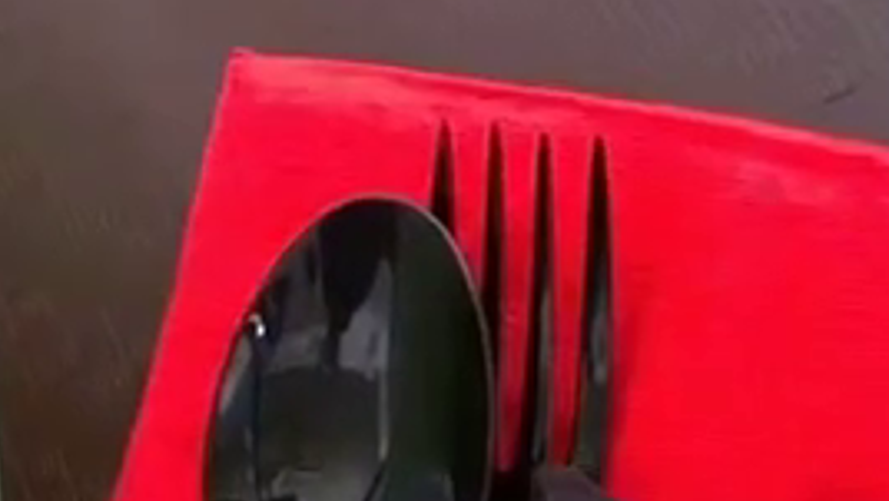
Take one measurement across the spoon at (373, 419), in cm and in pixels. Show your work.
True size ≈ 3.7 cm
Edges: (213, 419), (489, 419)
Apparent size = 489 − 213 = 276 px
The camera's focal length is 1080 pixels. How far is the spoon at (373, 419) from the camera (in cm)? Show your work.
Depth = focal length × true size ÷ apparent size = 1080 × 3.7 ÷ 276 = 14.5 cm
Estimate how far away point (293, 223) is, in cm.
15.2
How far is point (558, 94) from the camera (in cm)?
14.0
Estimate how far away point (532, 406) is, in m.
0.134
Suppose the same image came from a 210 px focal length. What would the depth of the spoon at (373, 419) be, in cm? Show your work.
Depth = focal length × true size ÷ apparent size = 210 × 3.7 ÷ 276 = 2.8 cm
